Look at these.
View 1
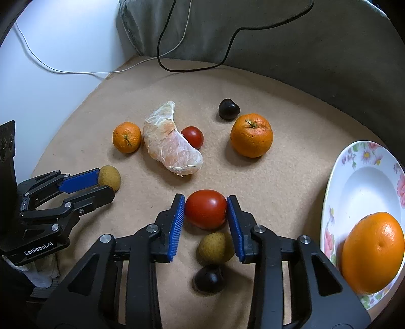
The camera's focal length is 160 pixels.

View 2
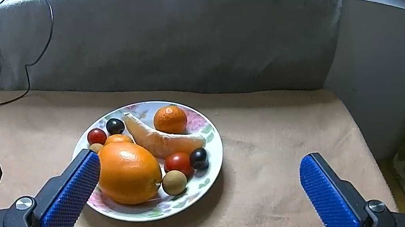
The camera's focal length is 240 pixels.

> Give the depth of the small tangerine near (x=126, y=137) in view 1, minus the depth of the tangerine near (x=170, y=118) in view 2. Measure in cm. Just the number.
-12.5
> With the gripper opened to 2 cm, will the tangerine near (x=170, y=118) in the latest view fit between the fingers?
no
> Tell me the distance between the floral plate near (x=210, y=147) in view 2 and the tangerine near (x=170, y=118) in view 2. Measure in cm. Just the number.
5.8
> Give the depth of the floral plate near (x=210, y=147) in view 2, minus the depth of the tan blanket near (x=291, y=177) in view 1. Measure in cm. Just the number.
14.3
